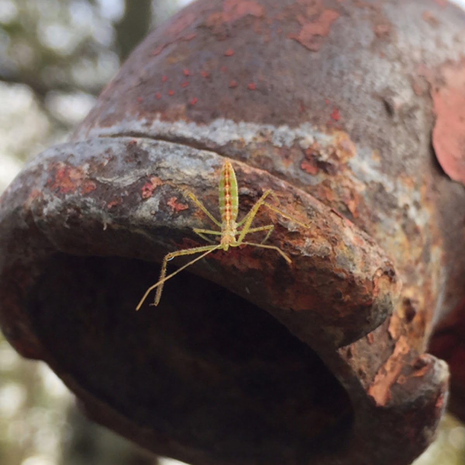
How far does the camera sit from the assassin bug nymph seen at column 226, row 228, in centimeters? 10.4 cm
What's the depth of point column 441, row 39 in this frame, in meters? 0.138 m
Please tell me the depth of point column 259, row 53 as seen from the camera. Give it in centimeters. 12.6 cm
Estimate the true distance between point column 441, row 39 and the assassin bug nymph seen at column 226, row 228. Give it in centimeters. 6.4 cm
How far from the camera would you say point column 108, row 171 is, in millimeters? 108 mm
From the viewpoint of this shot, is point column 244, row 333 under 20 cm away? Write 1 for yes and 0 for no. 1
